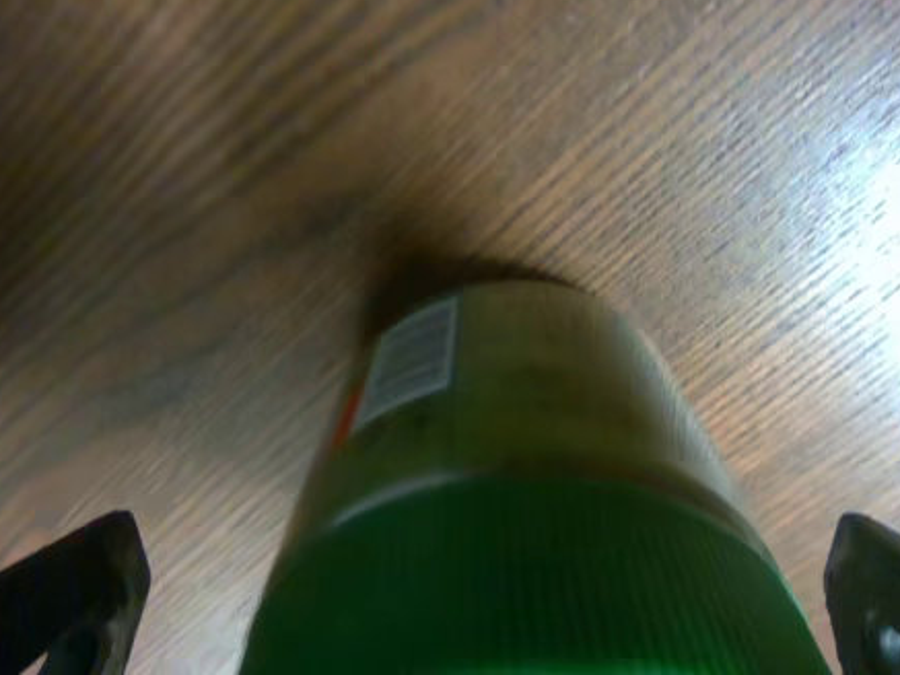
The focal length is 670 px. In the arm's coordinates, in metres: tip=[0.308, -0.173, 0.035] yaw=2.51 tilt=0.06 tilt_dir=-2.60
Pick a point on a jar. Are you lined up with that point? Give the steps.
Jar: pixel (520, 470)
Spot straight below the gripper: (485, 397)
Offset right in the picture: about 0.002 m
Offset up in the picture: about 0.028 m (measured in the arm's xy plane; from this camera angle, the point appears below the landing spot)
Picture right, in the arm's axes = (cos(yaw), sin(yaw)) = (cos(2.51), sin(2.51)) = (-0.807, 0.590)
Picture up, in the arm's axes = (-sin(yaw), cos(yaw)) = (-0.590, -0.807)
Move = offset right * picture right + offset up * picture up = 0.002 * (-0.807, 0.590) + 0.028 * (-0.590, -0.807) = (-0.018, -0.021) m
Target = tip + move = (0.308, -0.173) + (-0.018, -0.021) = (0.290, -0.194) m
Distance to move = sqrt((-0.018)^2 + (-0.021)^2) = 0.028 m
Lined up (within 0.02 m)? 0.028 >= 0.02, so no
